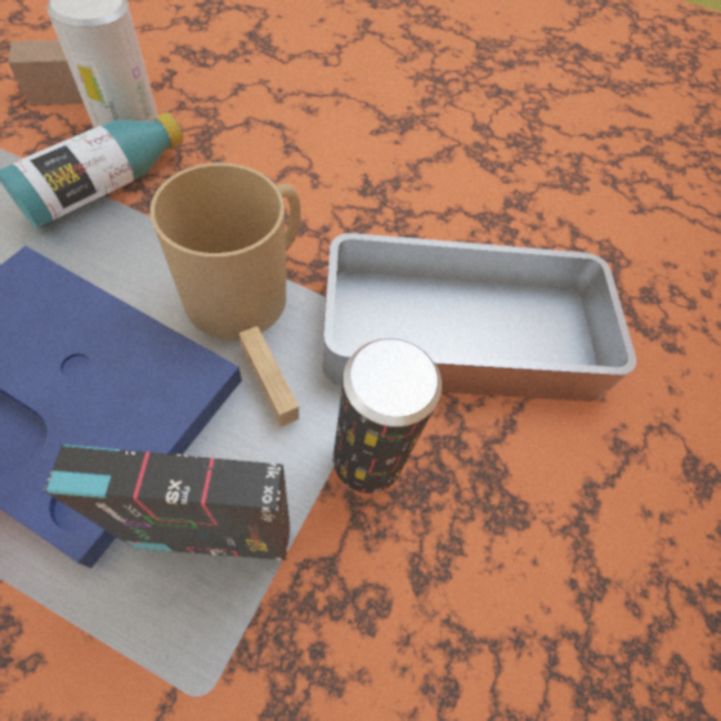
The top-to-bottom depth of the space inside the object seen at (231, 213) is 9.9 centimeters.
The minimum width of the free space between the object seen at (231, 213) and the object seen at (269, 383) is 0.8 centimeters.
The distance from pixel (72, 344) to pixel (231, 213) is 15.9 centimeters.
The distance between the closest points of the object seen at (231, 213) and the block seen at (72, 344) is 2.0 centimeters.
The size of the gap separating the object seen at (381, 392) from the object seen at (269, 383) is 3.5 centimeters.
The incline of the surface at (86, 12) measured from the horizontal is 1 deg.
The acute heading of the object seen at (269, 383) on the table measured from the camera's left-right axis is 62 deg.
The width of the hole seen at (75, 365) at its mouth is 2.0 centimeters.
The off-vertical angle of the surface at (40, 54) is 89 deg.
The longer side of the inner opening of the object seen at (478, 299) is 23.0 centimeters.
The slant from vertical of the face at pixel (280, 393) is 89 deg.
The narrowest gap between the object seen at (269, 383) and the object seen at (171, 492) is 7.4 centimeters.
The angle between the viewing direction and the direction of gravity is 31 deg.
